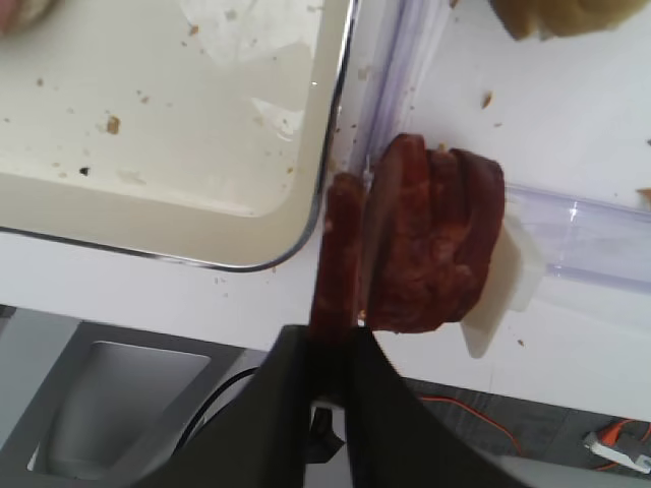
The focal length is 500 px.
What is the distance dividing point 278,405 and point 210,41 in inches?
5.03

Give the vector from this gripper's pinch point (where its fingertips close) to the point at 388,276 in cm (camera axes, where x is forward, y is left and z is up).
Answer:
(1.4, -1.6, 2.0)

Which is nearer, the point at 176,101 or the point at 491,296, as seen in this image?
the point at 491,296

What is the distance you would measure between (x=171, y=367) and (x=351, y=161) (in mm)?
337

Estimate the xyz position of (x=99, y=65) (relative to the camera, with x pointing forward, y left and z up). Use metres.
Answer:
(0.172, 0.078, 0.056)

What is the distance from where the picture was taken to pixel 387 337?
22.9 cm

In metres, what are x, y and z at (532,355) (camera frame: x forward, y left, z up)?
(0.230, -0.094, -0.058)

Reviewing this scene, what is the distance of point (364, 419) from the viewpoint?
3.17 inches

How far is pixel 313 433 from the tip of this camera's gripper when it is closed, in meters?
0.338

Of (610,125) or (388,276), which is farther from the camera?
(610,125)

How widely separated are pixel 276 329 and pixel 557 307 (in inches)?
4.92

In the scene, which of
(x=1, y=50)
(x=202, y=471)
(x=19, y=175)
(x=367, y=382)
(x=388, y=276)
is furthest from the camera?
(x=19, y=175)

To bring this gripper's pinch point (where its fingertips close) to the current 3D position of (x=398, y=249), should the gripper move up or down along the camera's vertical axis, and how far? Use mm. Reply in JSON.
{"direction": "up", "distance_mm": 27}

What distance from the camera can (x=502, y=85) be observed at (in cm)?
17.1

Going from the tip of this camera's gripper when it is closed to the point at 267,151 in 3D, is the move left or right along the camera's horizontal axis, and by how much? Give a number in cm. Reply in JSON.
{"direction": "left", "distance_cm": 2.3}

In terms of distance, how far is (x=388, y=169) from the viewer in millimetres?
146

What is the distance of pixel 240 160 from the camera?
0.612 feet

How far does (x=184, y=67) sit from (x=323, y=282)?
0.103 meters

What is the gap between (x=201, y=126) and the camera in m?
0.181

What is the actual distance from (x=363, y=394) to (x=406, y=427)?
0.041 feet

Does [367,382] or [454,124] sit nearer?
[367,382]

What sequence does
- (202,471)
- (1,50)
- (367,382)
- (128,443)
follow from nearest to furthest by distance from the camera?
1. (202,471)
2. (367,382)
3. (1,50)
4. (128,443)

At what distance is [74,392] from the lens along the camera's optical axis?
1.333 ft

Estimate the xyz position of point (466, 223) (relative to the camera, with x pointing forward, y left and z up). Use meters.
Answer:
(0.137, -0.038, 0.001)

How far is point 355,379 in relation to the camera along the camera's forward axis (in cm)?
9.3

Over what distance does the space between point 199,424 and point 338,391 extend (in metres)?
0.277

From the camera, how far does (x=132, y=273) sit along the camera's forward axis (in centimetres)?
21.8
